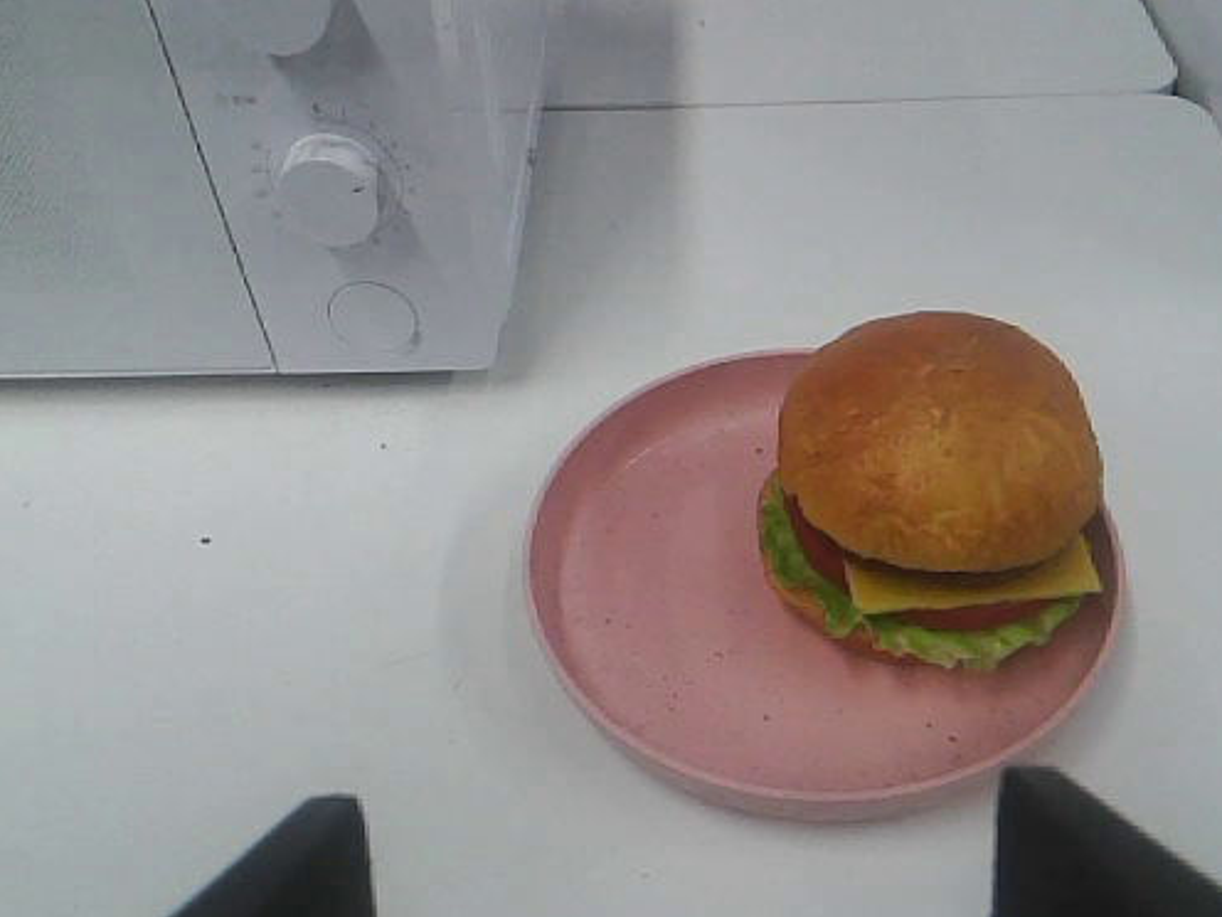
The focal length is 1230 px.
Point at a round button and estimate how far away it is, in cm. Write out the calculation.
Location: (373, 316)
Edges: (331, 317), (417, 317)
Size in the image = 417 - 331 = 86 px
Real size ≈ 3.4 cm
Distance from the camera = focal length × real size / size in the image = 1230 × 3.4 / 86 = 48.6 cm
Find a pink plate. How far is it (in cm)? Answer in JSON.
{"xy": [668, 637], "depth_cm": 45.1}
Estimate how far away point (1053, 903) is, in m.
0.103
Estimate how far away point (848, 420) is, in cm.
39.2
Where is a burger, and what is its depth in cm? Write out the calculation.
Location: (930, 496)
Edges: (928, 311), (928, 661)
Size in the image = 661 - 311 = 350 px
Real size ≈ 11.6 cm
Distance from the camera = focal length × real size / size in the image = 1230 × 11.6 / 350 = 40.8 cm
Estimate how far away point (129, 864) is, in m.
0.401
